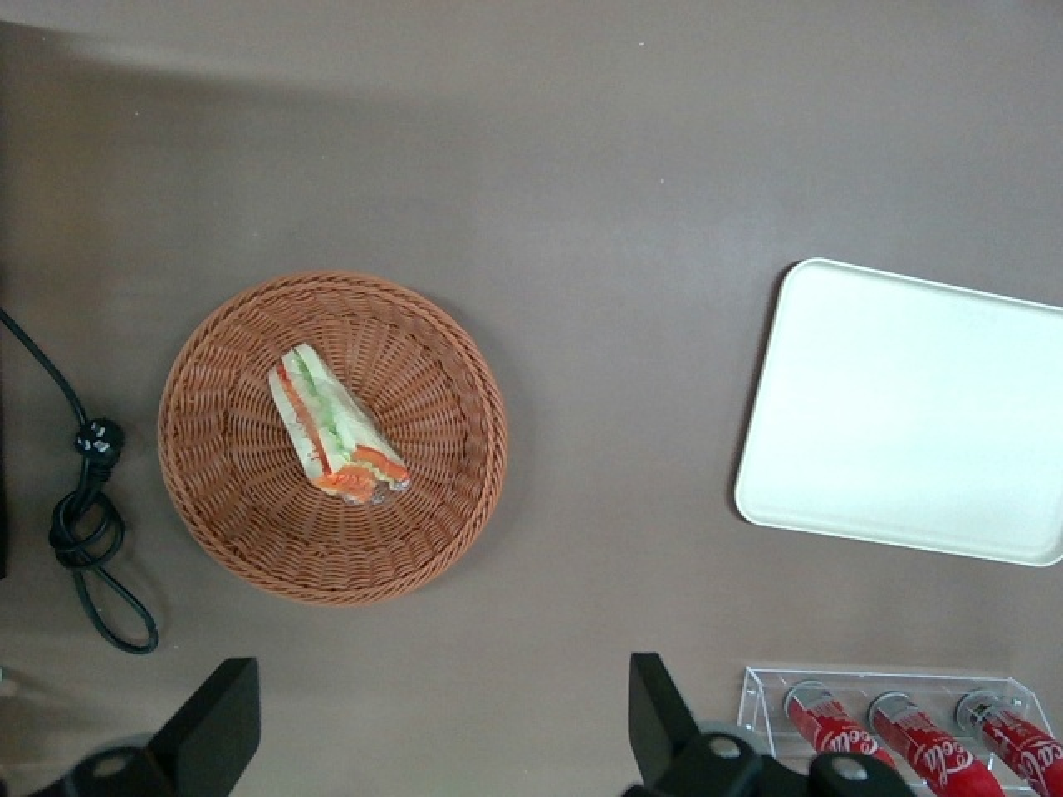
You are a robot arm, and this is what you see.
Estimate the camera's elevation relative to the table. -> 607 millimeters
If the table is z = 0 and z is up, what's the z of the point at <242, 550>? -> 48 millimeters
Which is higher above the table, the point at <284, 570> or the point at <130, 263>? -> the point at <284, 570>
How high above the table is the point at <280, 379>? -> 42 millimeters
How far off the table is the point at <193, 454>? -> 42 millimeters
